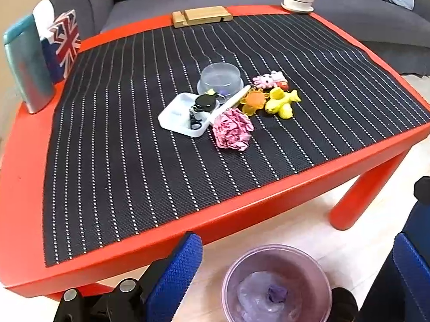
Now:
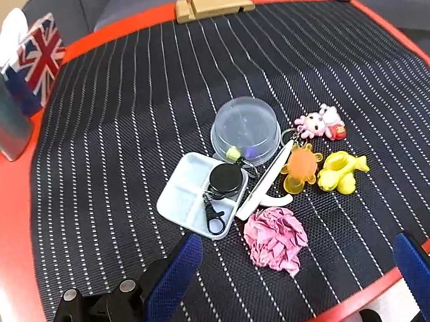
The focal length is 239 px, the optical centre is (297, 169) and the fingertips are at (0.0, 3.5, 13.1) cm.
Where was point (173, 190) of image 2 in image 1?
[169, 114]
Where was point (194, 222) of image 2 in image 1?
[181, 128]
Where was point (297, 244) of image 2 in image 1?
[246, 131]
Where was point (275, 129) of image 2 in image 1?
[239, 80]
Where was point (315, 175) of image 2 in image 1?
[264, 104]
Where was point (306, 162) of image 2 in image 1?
[258, 98]
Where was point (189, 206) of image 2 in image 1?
[179, 121]
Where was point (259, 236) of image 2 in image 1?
[221, 120]
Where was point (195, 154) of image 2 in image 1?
[185, 94]
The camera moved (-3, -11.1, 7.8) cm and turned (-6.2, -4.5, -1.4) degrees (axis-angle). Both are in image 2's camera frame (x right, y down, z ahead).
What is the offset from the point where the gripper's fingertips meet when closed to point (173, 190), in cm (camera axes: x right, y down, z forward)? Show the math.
In image 1: (169, 114)
Lens distortion: too large to triangulate
Depth by eye ≈ 16.0 cm
Right of the camera ≈ -9.2 cm
Down from the camera ≈ 1.5 cm
From the fingertips = (right, down, depth) - fingertips = (-9.2, 1.5, 16.0) - (0.0, 3.5, 13.1) = (-9.2, -2.0, 2.9) cm
Would closing now pinch that exact spot? no
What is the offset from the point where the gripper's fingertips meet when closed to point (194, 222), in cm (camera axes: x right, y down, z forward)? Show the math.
In image 1: (181, 128)
Lens distortion: too large to triangulate
Depth by eye ≈ 15.4 cm
Right of the camera ≈ -7.3 cm
Down from the camera ≈ 3.7 cm
From the fingertips = (right, down, depth) - fingertips = (-7.3, 3.7, 15.4) - (0.0, 3.5, 13.1) = (-7.3, 0.2, 2.3) cm
Would closing now pinch that exact spot? no
